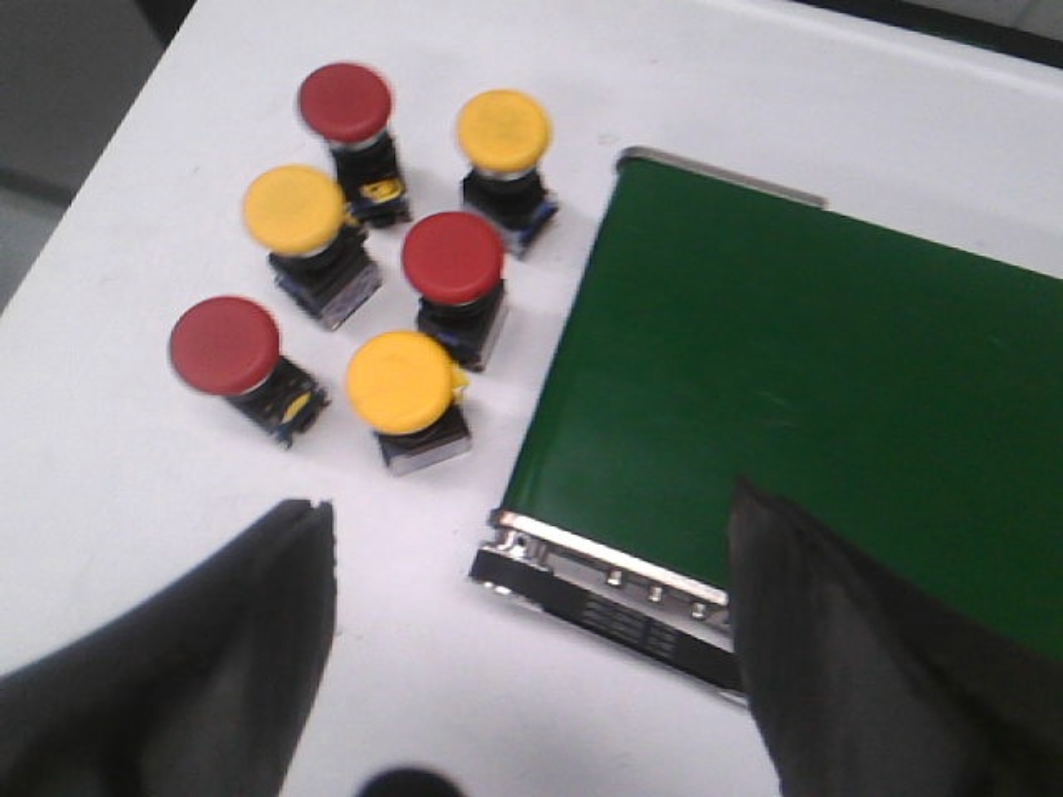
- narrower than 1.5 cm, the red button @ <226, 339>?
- No
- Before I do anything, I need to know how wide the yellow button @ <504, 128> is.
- 3.6 cm
